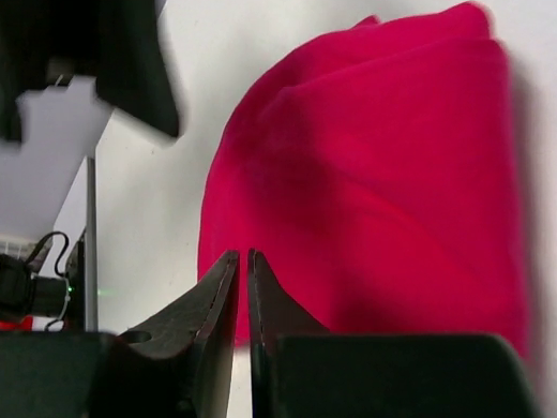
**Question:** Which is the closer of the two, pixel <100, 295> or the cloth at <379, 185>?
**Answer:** The cloth at <379, 185>.

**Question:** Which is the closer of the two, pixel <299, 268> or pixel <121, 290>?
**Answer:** Pixel <299, 268>.

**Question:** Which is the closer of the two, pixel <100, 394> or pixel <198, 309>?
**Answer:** Pixel <100, 394>.

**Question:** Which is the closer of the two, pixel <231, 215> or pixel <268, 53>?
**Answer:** Pixel <231, 215>.

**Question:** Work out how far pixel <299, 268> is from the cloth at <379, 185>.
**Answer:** Approx. 6.1 centimeters.

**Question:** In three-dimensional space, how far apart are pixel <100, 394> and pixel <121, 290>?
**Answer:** Approx. 52.3 centimeters.

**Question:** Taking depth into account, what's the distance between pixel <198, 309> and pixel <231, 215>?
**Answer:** Approx. 19.7 centimeters.

